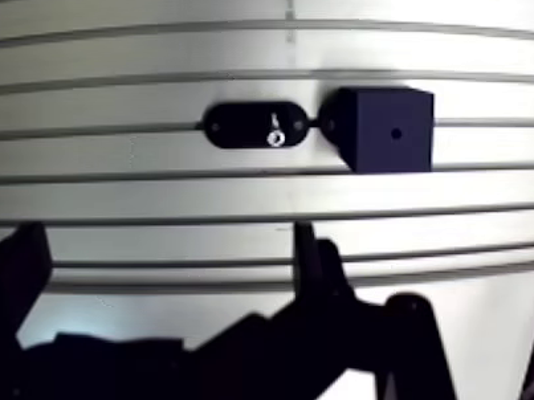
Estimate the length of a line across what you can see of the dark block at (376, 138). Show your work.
Real span ≈ 7.7 cm
Endpoints: (376, 88), (376, 172)
Span in the image = 172 − 88 = 84 px
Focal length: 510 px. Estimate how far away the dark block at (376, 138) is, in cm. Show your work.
Distance from the camera = focal length × real span ÷ span in the image = 510 × 7.7 ÷ 84 = 46.8 cm
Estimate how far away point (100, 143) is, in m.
0.51
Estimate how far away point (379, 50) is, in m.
0.50
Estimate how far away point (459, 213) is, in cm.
54.5
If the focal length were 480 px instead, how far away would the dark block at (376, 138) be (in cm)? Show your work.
Distance from the camera = focal length × real span ÷ span in the image = 480 × 7.7 ÷ 84 = 44.0 cm
